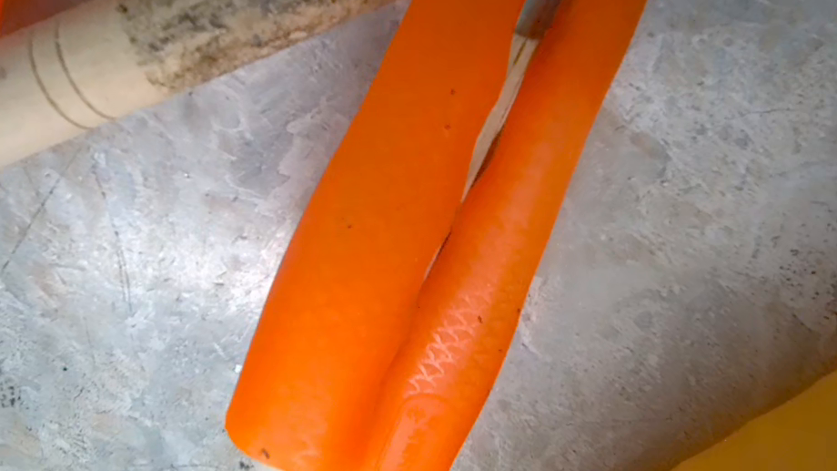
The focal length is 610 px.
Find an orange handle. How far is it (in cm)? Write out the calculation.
Location: (381, 209)
Edge pixels: (386, 57), (495, 99)
Apparent size = √((495 - 386)² + (99 - 57)²) = 117 px
Real size ≈ 2.2 cm
Distance from the camera = focal length × real size / apparent size = 610 × 2.2 / 117 = 11.5 cm
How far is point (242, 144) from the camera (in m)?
0.153
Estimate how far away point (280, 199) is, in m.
0.158
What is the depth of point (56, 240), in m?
0.166
